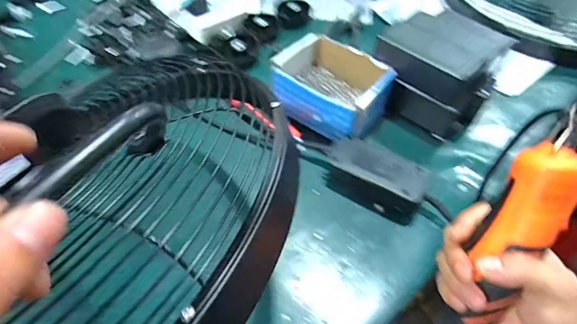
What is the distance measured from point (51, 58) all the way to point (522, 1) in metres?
0.943

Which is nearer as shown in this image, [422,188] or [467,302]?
[467,302]

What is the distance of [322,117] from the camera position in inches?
19.60

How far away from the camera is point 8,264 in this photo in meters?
0.121

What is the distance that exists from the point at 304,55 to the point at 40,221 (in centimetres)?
48.2

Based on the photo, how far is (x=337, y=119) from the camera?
48.7 cm

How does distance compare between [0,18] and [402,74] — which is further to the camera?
[0,18]

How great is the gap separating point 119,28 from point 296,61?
30.2 centimetres

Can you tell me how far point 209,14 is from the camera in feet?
2.108

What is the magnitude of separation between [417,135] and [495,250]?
0.272 meters

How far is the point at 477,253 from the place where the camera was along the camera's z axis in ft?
0.976

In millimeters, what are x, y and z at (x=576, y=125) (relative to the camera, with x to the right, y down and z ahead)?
(197, -25, 266)

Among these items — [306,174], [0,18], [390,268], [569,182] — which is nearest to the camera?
[569,182]

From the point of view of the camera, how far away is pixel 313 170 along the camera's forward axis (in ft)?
1.644

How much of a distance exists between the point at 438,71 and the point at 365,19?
0.256m

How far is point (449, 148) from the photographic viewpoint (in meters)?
0.535

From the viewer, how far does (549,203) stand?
0.879ft

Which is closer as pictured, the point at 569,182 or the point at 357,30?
the point at 569,182

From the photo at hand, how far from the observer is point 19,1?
66.4 cm

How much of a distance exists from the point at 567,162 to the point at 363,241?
0.225m

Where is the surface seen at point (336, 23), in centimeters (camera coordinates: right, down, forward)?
(8.6, -24.5, 68.8)

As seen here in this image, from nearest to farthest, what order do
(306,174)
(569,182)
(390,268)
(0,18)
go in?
1. (569,182)
2. (390,268)
3. (306,174)
4. (0,18)

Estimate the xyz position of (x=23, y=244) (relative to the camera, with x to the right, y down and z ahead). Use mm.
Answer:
(-86, 27, 126)
